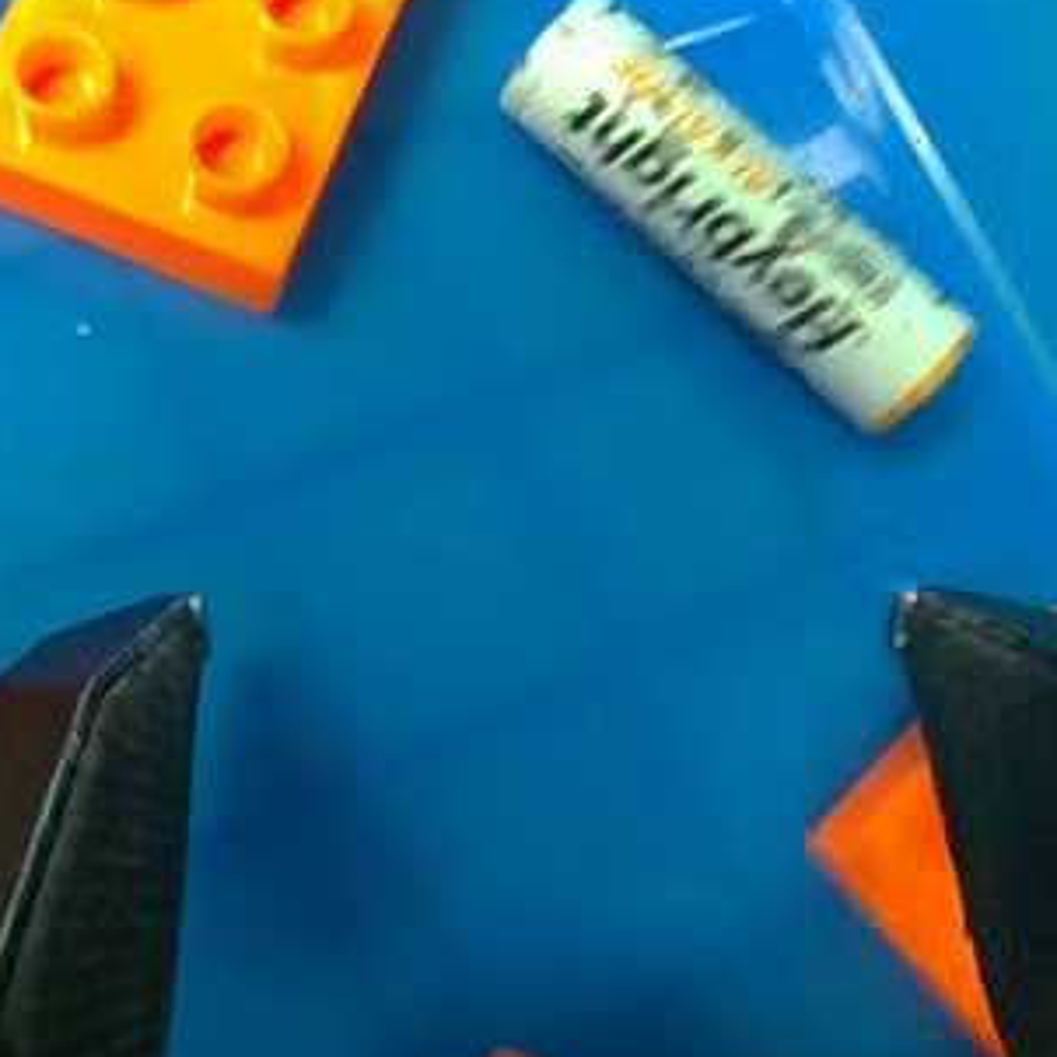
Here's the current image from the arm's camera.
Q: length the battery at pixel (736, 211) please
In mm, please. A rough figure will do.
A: My estimate is 47mm.
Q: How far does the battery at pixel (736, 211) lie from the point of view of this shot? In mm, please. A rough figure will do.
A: Depth: 121mm.
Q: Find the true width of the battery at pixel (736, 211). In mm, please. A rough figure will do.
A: 13mm or so.
